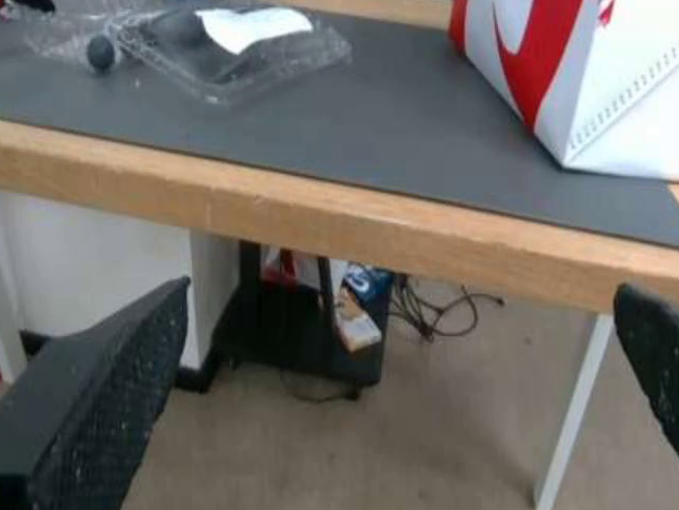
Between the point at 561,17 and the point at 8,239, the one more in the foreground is the point at 561,17.
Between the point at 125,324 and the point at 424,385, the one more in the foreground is the point at 125,324.
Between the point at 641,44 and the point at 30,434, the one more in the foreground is the point at 30,434.
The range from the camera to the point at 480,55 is 436 mm.
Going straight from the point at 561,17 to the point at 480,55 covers 133 mm.
